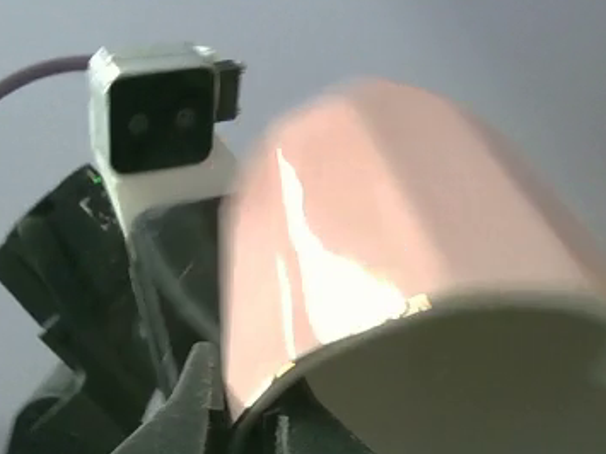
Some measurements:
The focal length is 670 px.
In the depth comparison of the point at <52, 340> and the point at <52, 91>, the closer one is the point at <52, 340>.
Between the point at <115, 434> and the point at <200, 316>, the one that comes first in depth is the point at <200, 316>.
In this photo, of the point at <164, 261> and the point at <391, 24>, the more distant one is the point at <391, 24>.
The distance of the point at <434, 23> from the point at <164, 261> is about 52.4 centimeters.
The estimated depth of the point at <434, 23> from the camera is 67.0 centimeters.
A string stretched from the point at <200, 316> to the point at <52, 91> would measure 49.4 centimeters.
